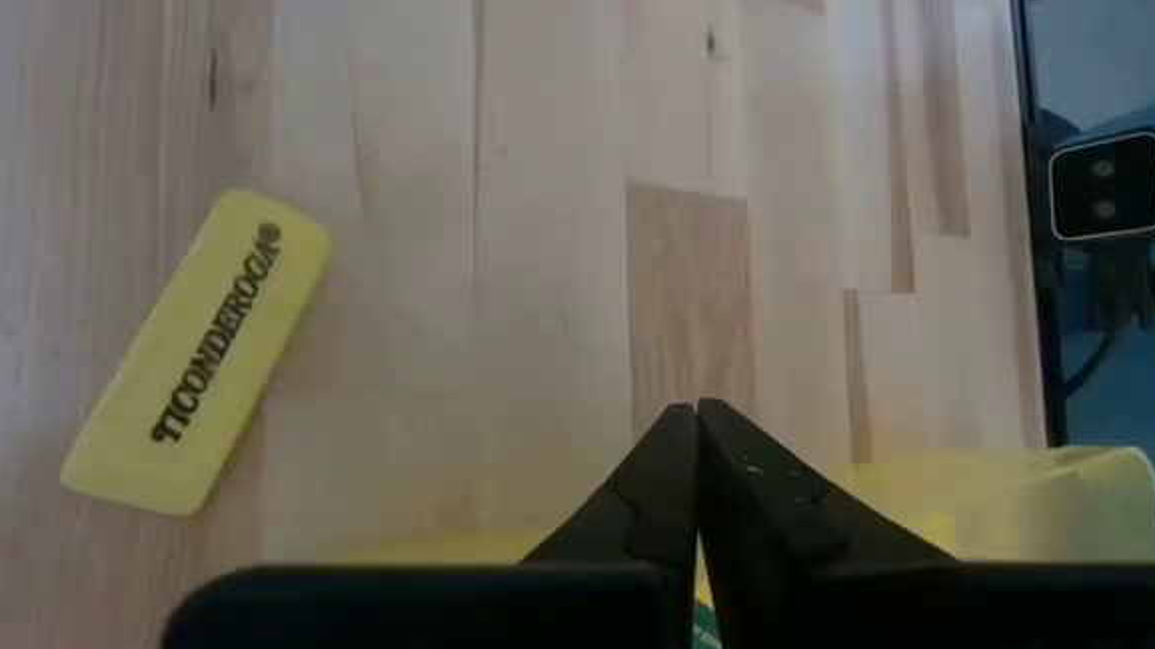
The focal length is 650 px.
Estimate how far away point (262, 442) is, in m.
0.12
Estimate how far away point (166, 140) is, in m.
0.12
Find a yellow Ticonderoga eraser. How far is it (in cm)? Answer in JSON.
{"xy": [166, 422], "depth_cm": 11.1}
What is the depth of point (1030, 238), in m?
0.29
